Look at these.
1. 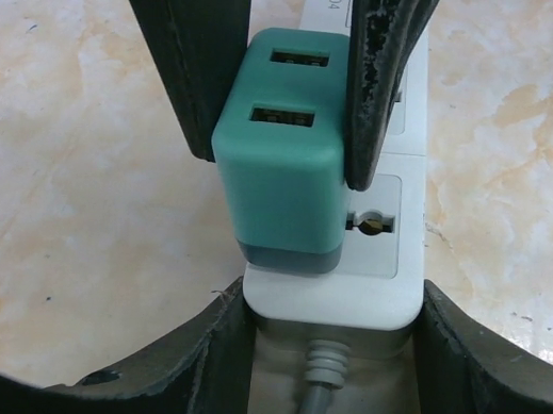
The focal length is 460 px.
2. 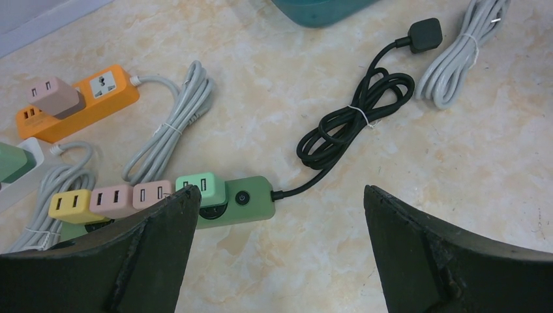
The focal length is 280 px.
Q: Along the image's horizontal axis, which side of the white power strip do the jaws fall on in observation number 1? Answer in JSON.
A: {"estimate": "left"}
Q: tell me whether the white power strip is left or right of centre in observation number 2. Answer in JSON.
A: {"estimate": "left"}
